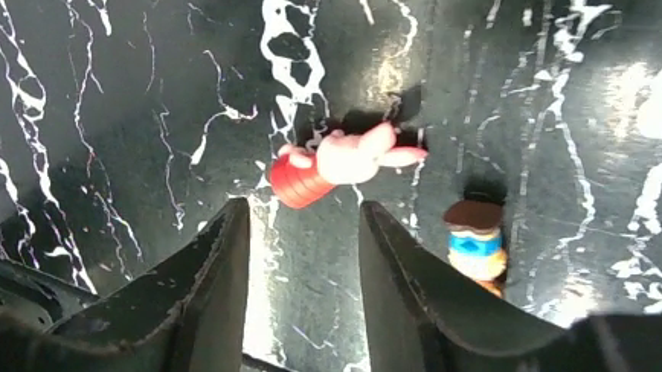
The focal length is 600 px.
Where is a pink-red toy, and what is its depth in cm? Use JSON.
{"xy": [307, 174], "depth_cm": 22.1}
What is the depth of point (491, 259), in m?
0.208
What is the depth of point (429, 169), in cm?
22.0
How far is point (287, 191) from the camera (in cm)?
22.6
